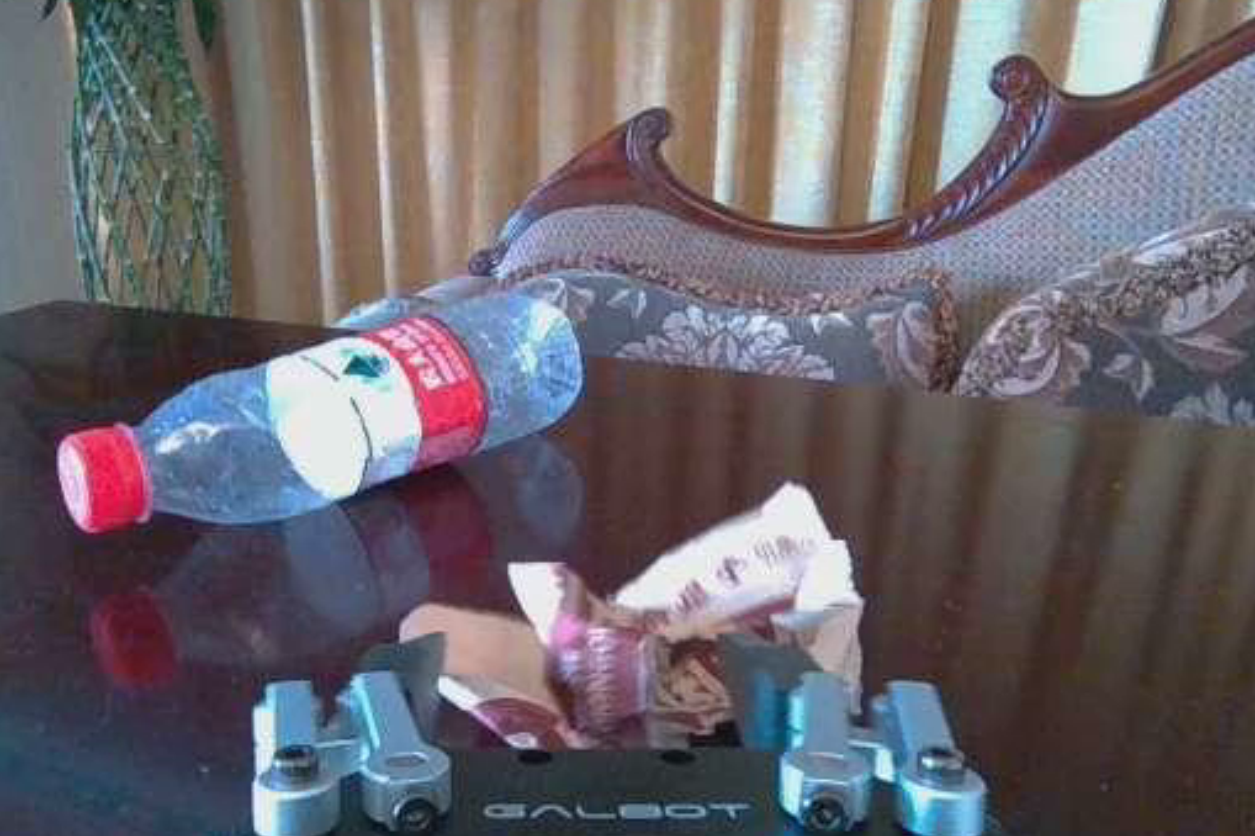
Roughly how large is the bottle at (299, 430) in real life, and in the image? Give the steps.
Physical size ≈ 20.6 cm
Endpoints: (65, 502), (577, 346)
Size in the image = √((577 − 65)² + (502 − 346)²) = 535 px
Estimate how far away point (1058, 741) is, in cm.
23.3
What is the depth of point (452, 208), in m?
2.458
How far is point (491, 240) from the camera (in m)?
2.423
